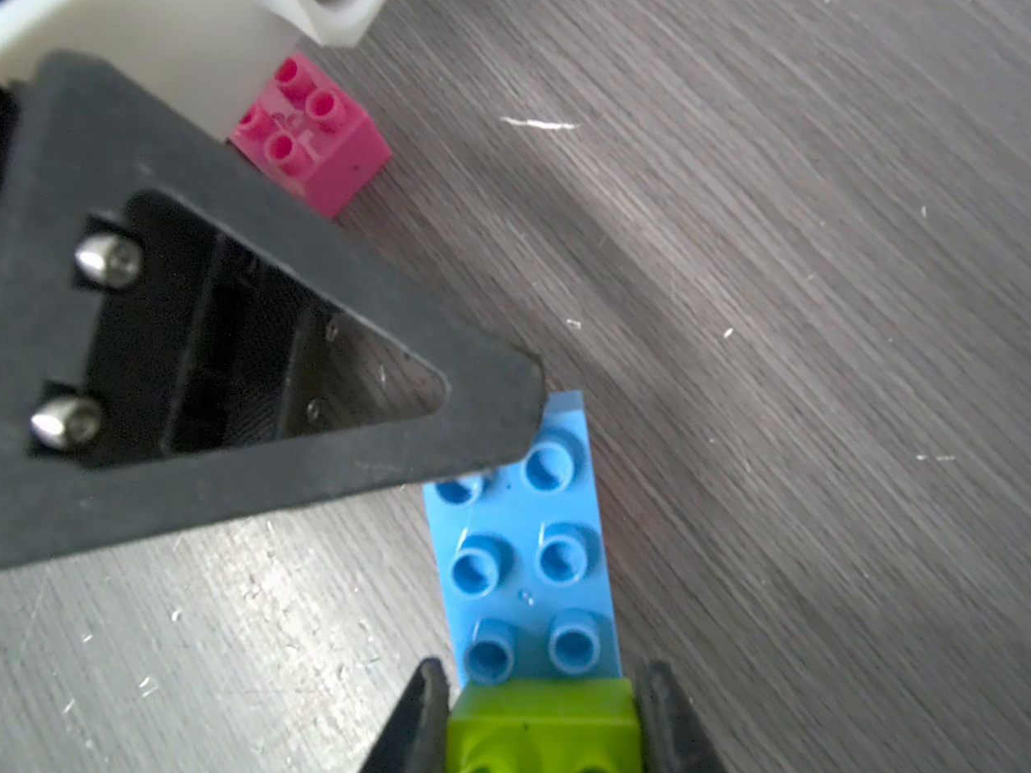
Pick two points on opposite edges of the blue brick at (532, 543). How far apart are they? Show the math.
Actual size ≈ 3.2 cm
Opposite edges: (437, 559), (600, 533)
Size in the image = sqrt((600 - 437)^2 + (559 - 533)^2) = 165 px
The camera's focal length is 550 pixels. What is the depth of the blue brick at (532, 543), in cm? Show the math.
Depth = focal length * actual size / size in the image = 550 * 3.2 / 165 = 10.7 cm
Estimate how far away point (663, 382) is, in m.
0.148
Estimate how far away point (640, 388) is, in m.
0.148
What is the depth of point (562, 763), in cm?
8.1
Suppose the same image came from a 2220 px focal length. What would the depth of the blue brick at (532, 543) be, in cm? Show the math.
Depth = focal length * actual size / size in the image = 2220 * 3.2 / 165 = 43.1 cm
